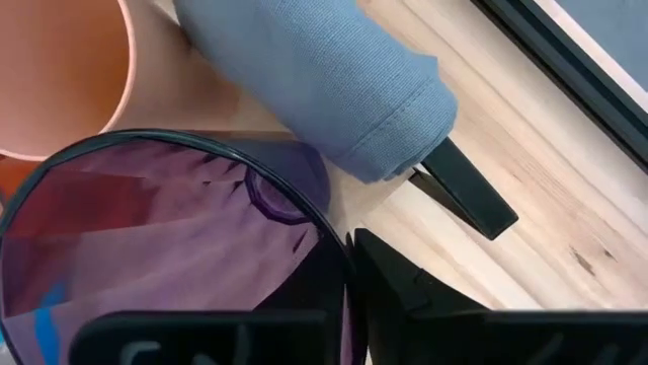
camera depth of point (341, 132) - 4.1 in
closer to camera (point (209, 15) vs point (399, 192)) - point (209, 15)
point (385, 147) depth value - 3.9 in
depth at point (541, 318) - 1.4 in
point (19, 60) depth value - 5.1 in
